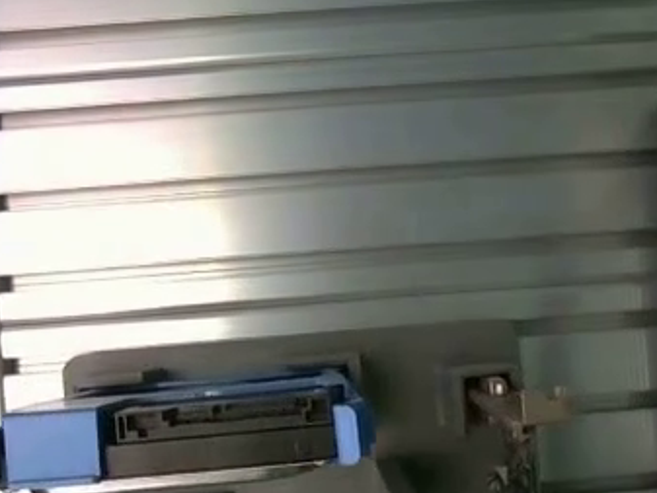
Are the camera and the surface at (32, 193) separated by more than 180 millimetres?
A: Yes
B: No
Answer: A: Yes
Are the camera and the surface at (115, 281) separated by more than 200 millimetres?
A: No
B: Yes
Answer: B: Yes
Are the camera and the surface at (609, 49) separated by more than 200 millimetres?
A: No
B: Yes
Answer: B: Yes
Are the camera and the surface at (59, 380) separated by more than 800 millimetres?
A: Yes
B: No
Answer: B: No
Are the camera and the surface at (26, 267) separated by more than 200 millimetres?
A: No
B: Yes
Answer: B: Yes
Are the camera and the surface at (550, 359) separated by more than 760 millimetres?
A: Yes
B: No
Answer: B: No
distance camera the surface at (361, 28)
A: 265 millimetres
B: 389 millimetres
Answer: B: 389 millimetres
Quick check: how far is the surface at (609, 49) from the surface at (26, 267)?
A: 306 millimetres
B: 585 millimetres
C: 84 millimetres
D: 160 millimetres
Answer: A: 306 millimetres
